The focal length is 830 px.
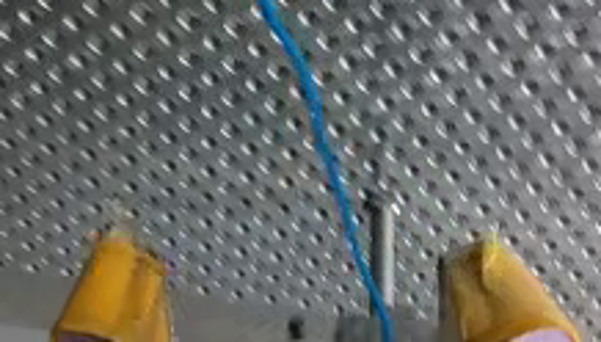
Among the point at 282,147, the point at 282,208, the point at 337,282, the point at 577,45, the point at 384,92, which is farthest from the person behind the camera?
the point at 337,282

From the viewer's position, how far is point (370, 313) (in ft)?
1.587

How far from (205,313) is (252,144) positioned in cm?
14.4

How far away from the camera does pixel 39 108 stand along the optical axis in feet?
1.299

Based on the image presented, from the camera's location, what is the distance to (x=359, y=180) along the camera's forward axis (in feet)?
1.357

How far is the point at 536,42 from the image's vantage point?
346 mm

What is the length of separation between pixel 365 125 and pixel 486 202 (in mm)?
79

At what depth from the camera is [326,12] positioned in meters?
0.344

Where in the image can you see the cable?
(299, 67)

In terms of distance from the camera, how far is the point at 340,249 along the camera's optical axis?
0.453 meters

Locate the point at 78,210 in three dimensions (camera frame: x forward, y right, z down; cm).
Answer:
(44.8, -12.0, 2.2)

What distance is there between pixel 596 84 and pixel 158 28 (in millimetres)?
191

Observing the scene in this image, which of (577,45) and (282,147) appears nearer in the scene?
(577,45)

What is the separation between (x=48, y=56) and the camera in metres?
0.372

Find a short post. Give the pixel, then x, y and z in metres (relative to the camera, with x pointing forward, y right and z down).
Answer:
(381,238), at (0.412, 0.040, 0.033)

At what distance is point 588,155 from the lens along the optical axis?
1.276 feet

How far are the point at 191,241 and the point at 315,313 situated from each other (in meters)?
0.091

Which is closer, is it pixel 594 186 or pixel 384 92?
pixel 384 92

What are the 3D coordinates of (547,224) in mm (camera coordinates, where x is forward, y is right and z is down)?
(425, 125, 27)
